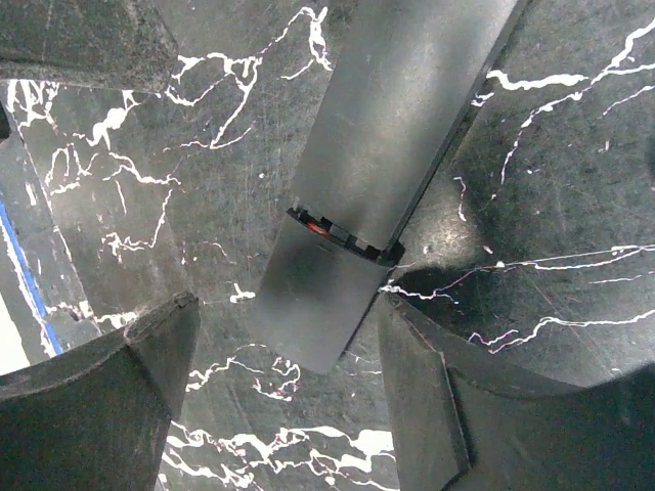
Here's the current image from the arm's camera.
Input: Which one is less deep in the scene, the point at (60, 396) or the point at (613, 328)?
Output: the point at (60, 396)
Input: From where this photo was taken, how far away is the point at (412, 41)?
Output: 4.6 in
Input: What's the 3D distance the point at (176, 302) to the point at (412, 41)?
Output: 3.8 in
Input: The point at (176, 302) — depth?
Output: 5.1 in
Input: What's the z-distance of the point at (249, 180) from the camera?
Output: 6.7 in
